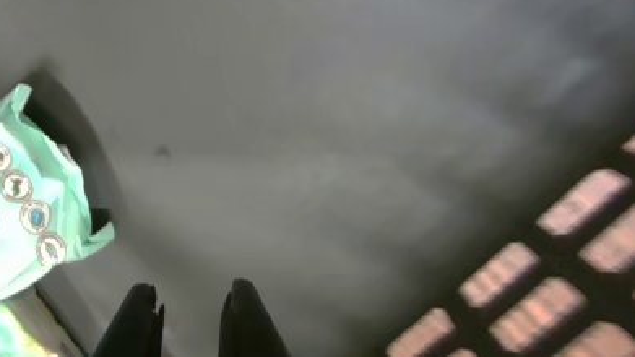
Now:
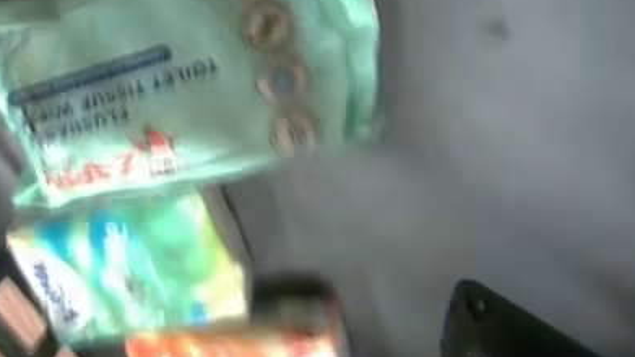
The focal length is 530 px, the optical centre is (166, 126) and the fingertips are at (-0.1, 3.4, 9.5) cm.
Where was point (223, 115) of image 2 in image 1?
[7, 250]
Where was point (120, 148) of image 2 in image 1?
out of view
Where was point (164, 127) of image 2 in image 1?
out of view
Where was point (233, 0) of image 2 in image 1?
out of view
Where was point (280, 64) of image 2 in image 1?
[32, 207]
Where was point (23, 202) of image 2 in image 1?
out of view
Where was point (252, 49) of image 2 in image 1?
[13, 203]
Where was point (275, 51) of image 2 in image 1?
[26, 200]
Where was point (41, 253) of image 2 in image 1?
out of view
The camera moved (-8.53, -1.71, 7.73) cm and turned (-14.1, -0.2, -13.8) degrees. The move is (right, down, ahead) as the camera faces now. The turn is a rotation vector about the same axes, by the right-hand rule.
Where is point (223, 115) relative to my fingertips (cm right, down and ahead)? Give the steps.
In image 1: (7, 250)
Lens distortion: small
With the camera's turn undone = (7, 250) rotated by (14.1, 0.2, 13.8) degrees = (3, 78)
Disparity in x = 3 − 223 = -220 px
Pixels from centre = 3 − 166 = -163 px
Depth = (focal length × move right − pixels from centre × move ahead) / disparity = (530 × (-8.53) − (-163) × 7.73) / (-220) = (-4520.9 − (-1259.99)) / (-220) = -3260.91 / (-220) = 14.8 cm
Right of the camera = (x − centre x) × depth / focal length = (223 − 166) × 14.8 / 530 = 1.6 cm
Down from the camera = (y − centre y) × depth / focal length = (115 − 126) × 14.8 / 530 = -0.3 cm
Offset = (right, down, depth) − fingertips = (1.6, -0.3, 14.8) − (-0.1, 3.4, 9.5) = (1.7, -3.7, 5.3) cm
Between the fingers? no
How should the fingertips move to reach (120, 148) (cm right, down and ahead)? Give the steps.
In image 1: out of view, so can't triangulate
Estimated depth ≈ 15.4 cm
Right of the camera = (x − centre x) × depth / focal length = (120 − 166) × 15.4 / 530 = -1.3 cm
Down from the camera = (y − centre y) × depth / focal length = (148 − 126) × 15.4 / 530 = 0.6 cm
Offset = (right, down, depth) − fingertips = (-1.3, 0.6, 15.4) − (-0.1, 3.4, 9.5) = (-1.2, -2.8, 5.9) cm
Between the fingers? no
